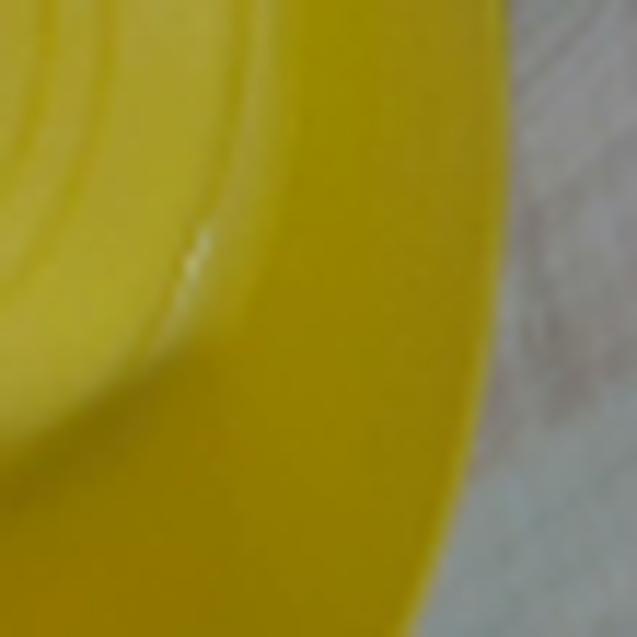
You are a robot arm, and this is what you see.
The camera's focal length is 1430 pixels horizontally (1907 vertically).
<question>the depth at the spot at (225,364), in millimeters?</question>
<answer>151 millimeters</answer>
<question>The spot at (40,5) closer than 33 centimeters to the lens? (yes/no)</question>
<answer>Yes</answer>
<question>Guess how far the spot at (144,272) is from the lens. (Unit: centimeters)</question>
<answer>15.5 centimeters</answer>
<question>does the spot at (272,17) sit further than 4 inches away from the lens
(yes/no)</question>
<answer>Yes</answer>
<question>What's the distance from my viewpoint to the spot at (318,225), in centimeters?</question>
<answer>14.5 centimeters</answer>
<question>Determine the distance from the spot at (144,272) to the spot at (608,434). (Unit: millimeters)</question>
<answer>60 millimeters</answer>
